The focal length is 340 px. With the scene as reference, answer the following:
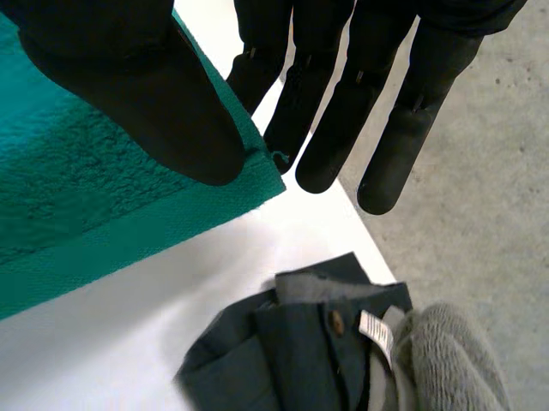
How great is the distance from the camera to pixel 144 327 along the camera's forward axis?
18.8 cm

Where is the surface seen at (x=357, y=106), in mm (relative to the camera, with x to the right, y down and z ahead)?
(33, -37, 129)

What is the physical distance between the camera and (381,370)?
8.90 inches

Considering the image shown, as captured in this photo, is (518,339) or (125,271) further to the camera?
(518,339)

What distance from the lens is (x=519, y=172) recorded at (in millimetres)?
476

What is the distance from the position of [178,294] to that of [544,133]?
0.513 m

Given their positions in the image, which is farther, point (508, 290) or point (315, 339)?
point (508, 290)

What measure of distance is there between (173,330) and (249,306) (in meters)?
0.065

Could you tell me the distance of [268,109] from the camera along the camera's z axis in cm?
48.6

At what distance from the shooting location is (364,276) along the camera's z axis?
350mm

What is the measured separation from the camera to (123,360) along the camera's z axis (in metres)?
0.171

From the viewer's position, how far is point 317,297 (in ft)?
0.800

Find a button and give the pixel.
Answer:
(336, 322)

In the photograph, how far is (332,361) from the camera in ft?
0.701

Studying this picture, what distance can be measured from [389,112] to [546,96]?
19.9 centimetres

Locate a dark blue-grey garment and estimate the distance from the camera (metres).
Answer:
(283, 351), 0.209 metres

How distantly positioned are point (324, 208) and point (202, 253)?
25.9 centimetres

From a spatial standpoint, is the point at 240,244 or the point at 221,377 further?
the point at 240,244

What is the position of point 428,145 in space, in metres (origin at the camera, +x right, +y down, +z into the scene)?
(0.242, -0.089, 0.518)
